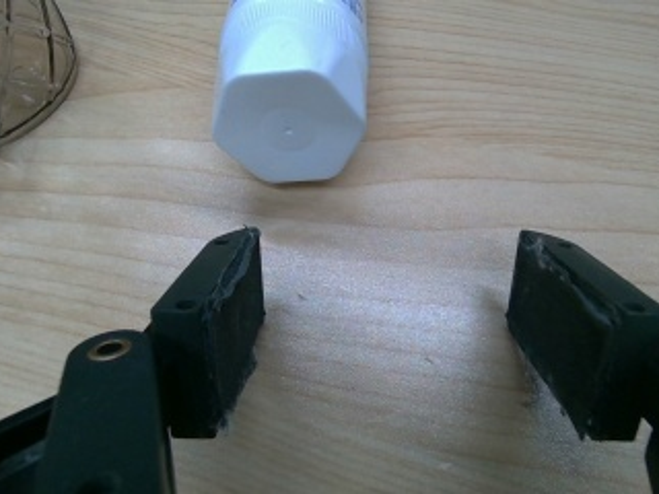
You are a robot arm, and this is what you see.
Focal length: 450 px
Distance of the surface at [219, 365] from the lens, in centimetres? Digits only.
6.9
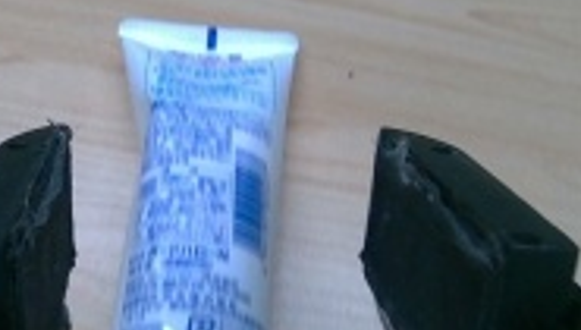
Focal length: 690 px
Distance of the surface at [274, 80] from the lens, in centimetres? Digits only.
22.3
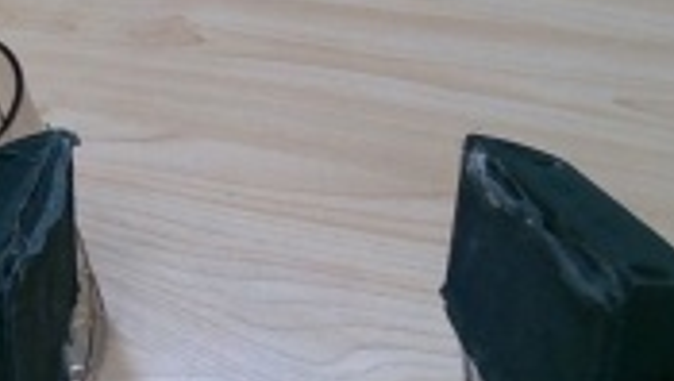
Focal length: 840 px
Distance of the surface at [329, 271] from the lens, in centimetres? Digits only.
27.8
